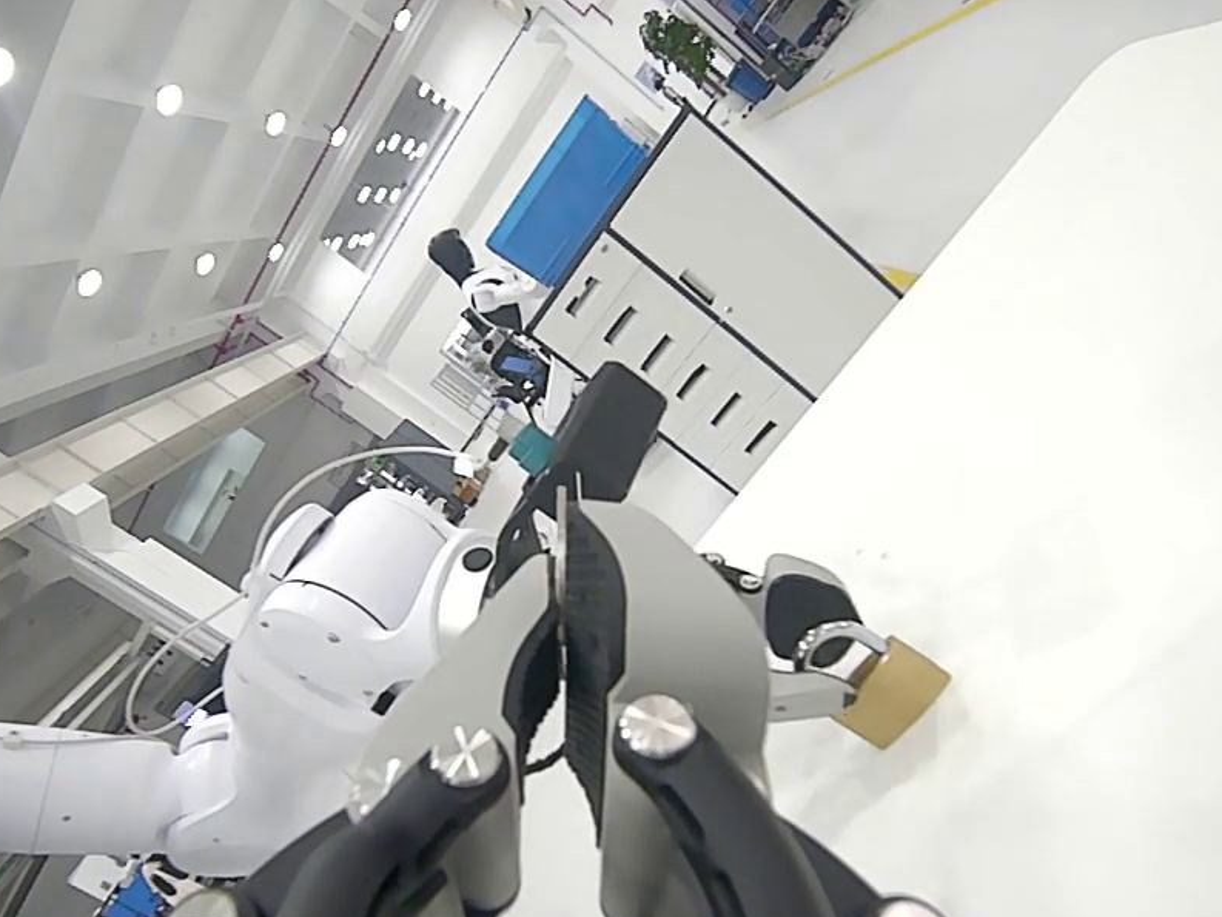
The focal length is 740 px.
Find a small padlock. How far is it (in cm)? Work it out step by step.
Position in the image: (891, 695)
Opposite edges: (807, 633), (920, 717)
Span in the image = √((920 − 807)² + (717 − 633)²) = 141 px
True span ≈ 6.2 cm
Depth = focal length × true span / span in the image = 740 × 6.2 / 141 = 32.5 cm
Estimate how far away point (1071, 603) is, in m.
0.276
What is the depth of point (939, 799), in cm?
28.2
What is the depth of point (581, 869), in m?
0.496
